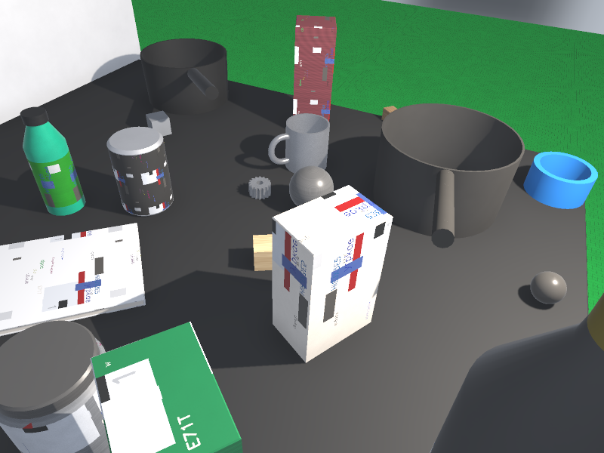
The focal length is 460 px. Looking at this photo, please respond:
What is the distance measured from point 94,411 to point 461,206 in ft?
1.611

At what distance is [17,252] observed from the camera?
593 mm

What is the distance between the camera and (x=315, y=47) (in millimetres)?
781

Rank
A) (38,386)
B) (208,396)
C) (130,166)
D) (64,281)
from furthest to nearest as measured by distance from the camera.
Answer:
(130,166), (64,281), (38,386), (208,396)

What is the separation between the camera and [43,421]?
0.341 meters

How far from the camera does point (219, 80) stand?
3.021 feet

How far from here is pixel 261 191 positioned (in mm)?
710

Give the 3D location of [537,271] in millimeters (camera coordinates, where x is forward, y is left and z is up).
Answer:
(617, -316, -60)

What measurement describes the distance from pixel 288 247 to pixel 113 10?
88.0 centimetres

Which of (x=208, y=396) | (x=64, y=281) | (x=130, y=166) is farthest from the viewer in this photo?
(x=130, y=166)

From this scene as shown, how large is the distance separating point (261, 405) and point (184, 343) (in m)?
0.191

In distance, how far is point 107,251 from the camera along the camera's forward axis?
1.970ft

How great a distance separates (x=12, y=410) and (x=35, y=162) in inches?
15.10

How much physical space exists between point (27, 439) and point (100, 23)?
0.919 metres

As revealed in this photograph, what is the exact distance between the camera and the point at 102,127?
0.872m

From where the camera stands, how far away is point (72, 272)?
570 millimetres

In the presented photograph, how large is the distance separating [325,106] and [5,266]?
56.5 centimetres

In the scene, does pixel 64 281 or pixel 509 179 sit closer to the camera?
pixel 64 281

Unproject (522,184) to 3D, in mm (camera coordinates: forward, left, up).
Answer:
(777, -371, 71)

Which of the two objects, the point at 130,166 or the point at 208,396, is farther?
the point at 130,166

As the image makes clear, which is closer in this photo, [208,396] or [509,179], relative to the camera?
[208,396]

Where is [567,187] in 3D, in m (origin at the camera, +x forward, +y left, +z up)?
(0.704, -0.405, 0.059)

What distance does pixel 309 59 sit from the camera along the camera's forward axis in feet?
2.607
